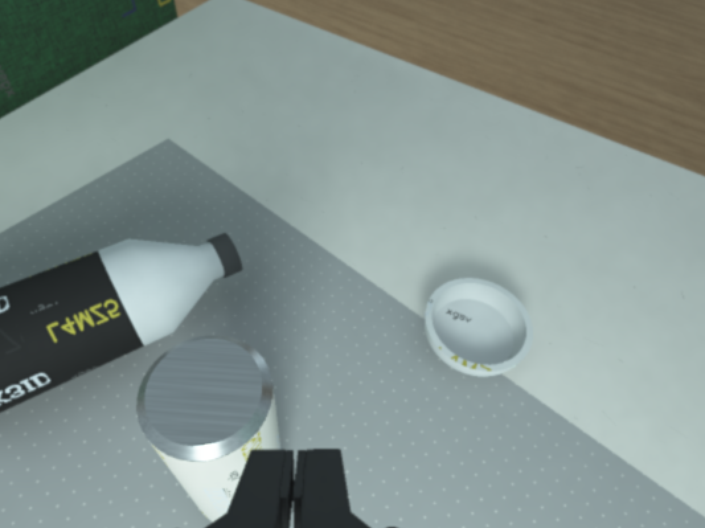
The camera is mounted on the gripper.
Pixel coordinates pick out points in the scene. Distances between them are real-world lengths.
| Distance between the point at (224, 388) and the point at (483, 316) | 24cm |
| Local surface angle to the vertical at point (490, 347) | 90 degrees |
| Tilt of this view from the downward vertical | 38 degrees |
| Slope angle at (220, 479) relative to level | 90 degrees |
